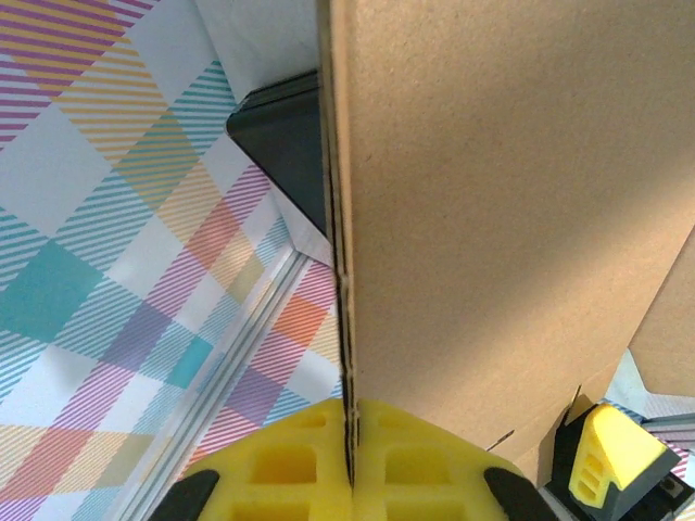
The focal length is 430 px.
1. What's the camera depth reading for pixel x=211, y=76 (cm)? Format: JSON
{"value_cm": 47.8}
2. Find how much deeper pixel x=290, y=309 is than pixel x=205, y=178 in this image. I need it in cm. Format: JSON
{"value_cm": 35.7}
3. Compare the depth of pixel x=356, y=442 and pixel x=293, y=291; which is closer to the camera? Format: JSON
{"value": "pixel x=356, y=442"}
